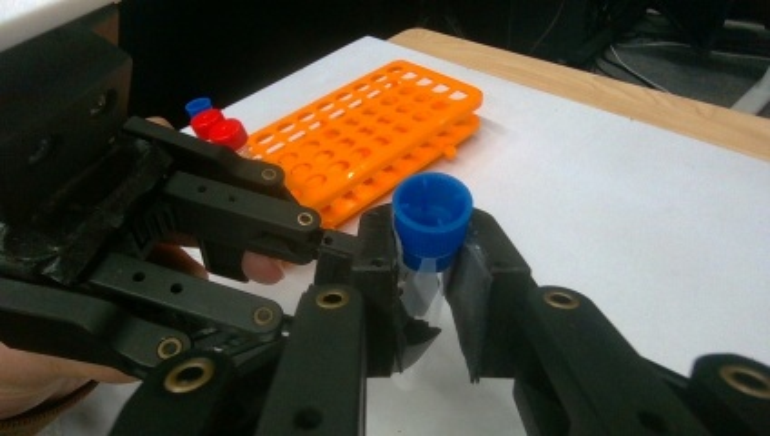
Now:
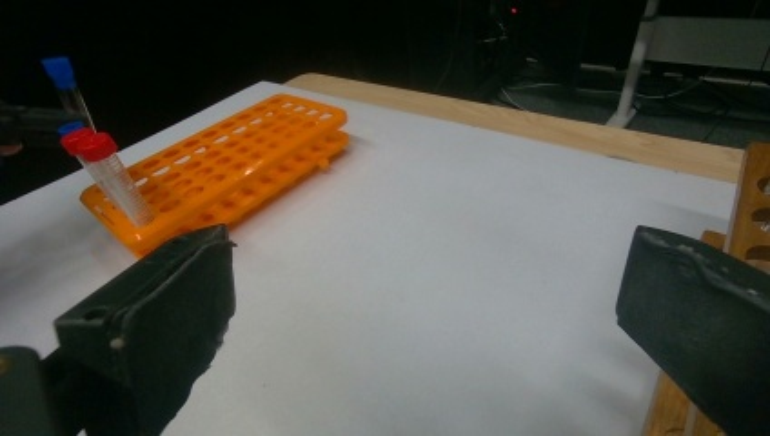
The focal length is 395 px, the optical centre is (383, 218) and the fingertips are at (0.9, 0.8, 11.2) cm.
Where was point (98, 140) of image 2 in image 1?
[232, 129]
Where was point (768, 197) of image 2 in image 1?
out of view
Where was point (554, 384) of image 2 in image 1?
out of view
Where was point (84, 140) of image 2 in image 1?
[215, 127]
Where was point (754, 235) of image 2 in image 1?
out of view
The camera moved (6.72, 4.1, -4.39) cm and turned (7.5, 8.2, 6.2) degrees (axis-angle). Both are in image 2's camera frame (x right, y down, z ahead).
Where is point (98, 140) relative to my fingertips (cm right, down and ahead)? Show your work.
Match in image 1: (232, 129)
Lens distortion: small
With the camera's turn undone = (232, 129) rotated by (-7.5, -8.2, -6.2) degrees = (160, 198)
Shift in x = 160 - 98 = 62 px
Pixels from centre = 160 - 383 = -223 px
Depth = (focal length * move right - pixels from centre * move ahead) / shift = (395 * 6.72 - (-223) * (-4.39)) / 62 = (2654.4 - 978.97) / 62 = 1675.43 / 62 = 27.0 cm
Right of the camera: about -19.7 cm
Down from the camera: about -5.4 cm
Offset = (right, down, depth) - fingertips = (-19.7, -5.4, 27.0) - (0.9, 0.8, 11.2) = (-20.6, -6.2, 15.8) cm
Between the fingers? no
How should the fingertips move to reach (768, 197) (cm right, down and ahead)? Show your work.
Match in image 1: out of view, so can't triangulate
Depth by eye: about 19.2 cm
Right of the camera: about 18.9 cm
Down from the camera: about -1.0 cm
Offset = (right, down, depth) - fingertips = (18.9, -1.0, 19.2) - (0.9, 0.8, 11.2) = (18.0, -1.8, 8.0) cm
Between the fingers? no
